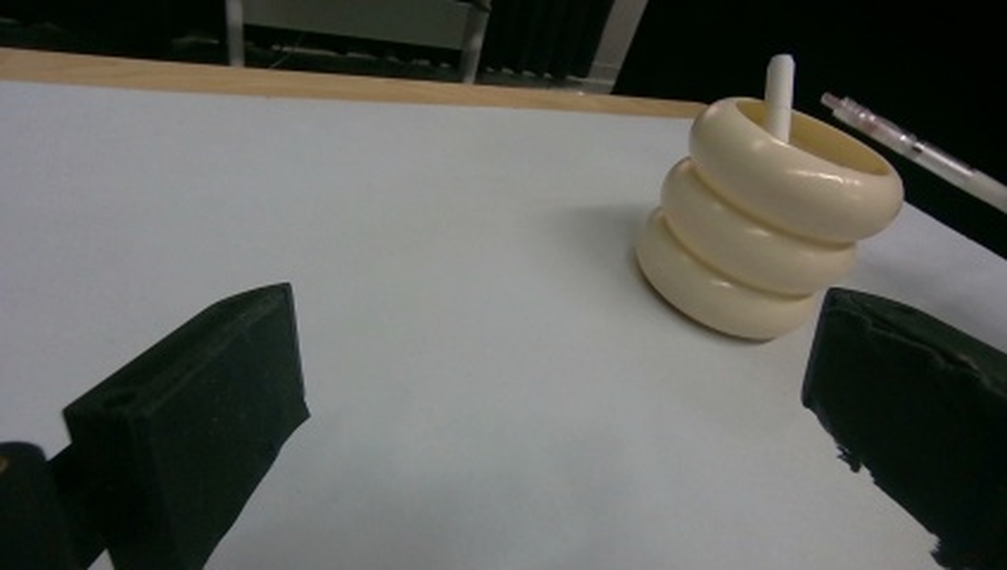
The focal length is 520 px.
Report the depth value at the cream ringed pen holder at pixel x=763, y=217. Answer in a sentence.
It's 23.4 cm away.

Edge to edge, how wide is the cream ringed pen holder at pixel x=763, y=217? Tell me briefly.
Something like 9.9 cm.

